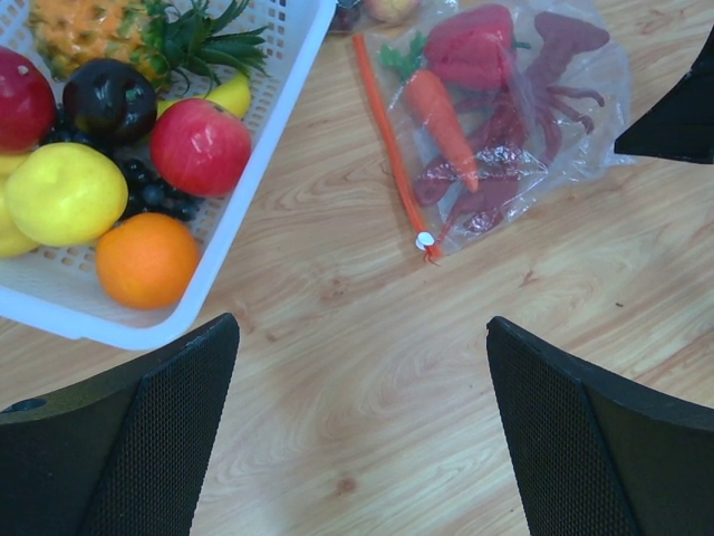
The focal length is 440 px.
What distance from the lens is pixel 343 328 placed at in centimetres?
40.1

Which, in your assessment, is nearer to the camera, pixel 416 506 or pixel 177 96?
pixel 416 506

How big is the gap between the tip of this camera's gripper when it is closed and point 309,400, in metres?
0.253

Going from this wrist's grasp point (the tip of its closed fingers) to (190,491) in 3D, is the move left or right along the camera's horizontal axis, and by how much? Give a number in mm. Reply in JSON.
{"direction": "left", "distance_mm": 43}

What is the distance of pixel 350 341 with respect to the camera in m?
0.399

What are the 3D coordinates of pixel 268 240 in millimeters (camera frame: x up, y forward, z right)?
(29, 413, -91)

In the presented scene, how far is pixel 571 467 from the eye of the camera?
89 millimetres

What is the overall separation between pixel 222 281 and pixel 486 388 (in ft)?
0.863

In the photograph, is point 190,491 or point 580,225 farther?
point 580,225

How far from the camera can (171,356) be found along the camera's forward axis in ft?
0.338

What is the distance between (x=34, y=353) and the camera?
0.358 metres

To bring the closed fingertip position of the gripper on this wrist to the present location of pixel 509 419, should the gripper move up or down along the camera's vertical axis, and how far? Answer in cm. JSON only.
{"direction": "down", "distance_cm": 2.3}

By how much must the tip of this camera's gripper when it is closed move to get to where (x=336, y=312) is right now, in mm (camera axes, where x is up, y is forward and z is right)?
(-17, 255, -25)

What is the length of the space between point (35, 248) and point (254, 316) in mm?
192

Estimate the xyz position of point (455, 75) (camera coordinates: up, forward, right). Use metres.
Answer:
(0.199, 0.439, 0.092)

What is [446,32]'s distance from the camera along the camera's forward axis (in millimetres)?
432

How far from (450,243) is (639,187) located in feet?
0.821

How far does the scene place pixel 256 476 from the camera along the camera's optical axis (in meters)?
0.358

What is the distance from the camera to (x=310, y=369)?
0.387 meters

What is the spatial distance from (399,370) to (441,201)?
0.162 m

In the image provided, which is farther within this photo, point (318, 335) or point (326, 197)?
point (326, 197)

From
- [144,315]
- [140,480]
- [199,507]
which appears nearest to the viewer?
[140,480]

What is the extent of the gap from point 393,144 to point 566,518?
15.80 inches

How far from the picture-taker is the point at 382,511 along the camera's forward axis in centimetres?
36.4

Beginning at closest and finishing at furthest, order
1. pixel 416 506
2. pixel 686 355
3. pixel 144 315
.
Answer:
pixel 144 315
pixel 416 506
pixel 686 355

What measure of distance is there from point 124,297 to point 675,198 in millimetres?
572

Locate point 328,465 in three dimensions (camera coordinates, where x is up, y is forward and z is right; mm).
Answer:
(-164, 368, -31)
